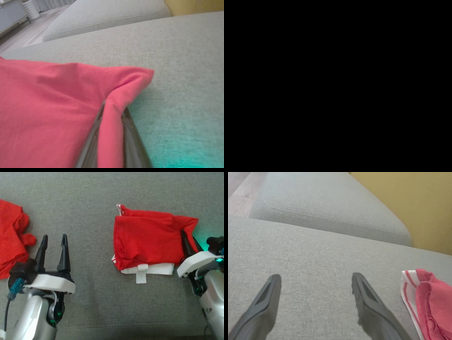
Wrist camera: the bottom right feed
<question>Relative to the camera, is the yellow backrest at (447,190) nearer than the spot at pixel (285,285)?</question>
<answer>Nope</answer>
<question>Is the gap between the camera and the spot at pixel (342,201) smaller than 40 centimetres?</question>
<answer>Nope</answer>
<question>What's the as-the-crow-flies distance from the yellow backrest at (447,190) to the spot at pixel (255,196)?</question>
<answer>1262 millimetres or so.</answer>
